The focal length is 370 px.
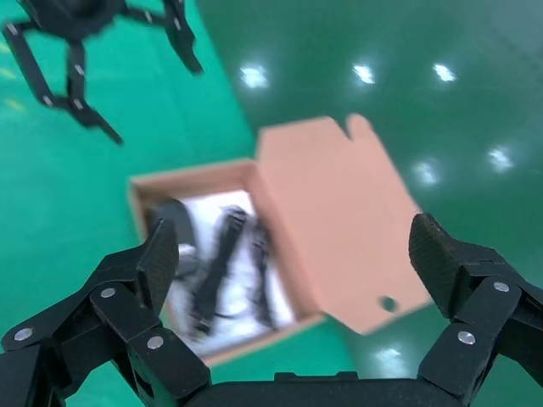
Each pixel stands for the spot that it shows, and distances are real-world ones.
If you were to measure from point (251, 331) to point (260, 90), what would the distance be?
442mm

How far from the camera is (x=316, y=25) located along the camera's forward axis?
0.869 meters

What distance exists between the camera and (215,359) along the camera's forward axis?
42.1cm

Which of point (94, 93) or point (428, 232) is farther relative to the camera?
point (94, 93)

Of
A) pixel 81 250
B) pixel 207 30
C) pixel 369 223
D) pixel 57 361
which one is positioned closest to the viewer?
pixel 57 361

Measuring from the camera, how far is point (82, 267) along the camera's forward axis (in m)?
0.433

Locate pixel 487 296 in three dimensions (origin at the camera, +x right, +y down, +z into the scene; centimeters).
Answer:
(5.5, 2.4, 9.4)

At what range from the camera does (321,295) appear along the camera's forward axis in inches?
18.73

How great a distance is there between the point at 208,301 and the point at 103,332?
378 millimetres

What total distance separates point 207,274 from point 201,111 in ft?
0.933

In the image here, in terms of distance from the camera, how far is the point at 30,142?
0.486 m

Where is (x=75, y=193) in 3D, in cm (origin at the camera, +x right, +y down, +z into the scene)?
(-25.2, -1.2, 47.3)

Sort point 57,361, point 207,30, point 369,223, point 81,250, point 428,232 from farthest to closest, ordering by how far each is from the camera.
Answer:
1. point 207,30
2. point 369,223
3. point 81,250
4. point 428,232
5. point 57,361

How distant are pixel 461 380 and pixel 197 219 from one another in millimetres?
469

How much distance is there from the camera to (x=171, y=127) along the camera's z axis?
581mm

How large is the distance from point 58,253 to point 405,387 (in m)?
0.457

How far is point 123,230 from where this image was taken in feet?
1.550

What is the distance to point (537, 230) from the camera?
715 mm

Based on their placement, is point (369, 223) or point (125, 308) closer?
point (125, 308)

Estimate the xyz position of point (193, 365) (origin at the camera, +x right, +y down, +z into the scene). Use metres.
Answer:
(-0.016, 0.033, 0.075)

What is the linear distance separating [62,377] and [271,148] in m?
0.489

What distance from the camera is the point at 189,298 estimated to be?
45.6 centimetres

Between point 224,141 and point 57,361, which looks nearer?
point 57,361
